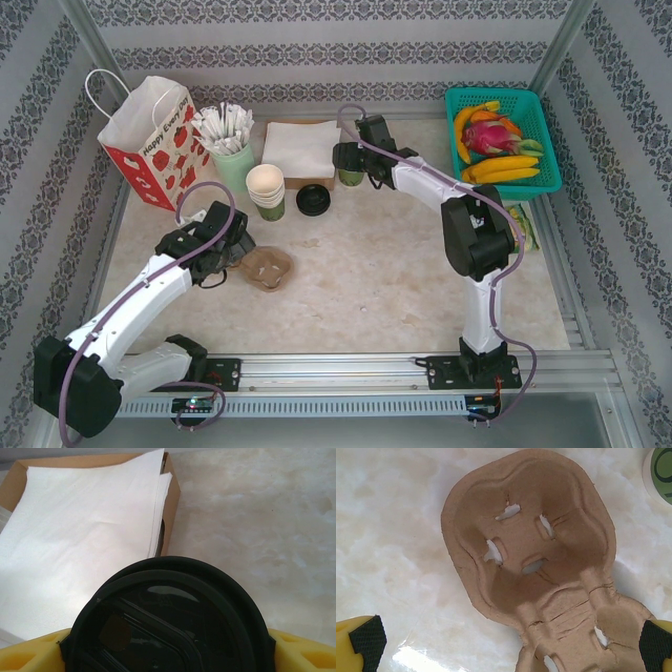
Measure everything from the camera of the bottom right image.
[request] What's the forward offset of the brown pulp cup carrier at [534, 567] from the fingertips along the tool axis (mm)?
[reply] Approximately 109 millimeters.
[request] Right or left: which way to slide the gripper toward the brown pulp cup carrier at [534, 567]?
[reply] Right.
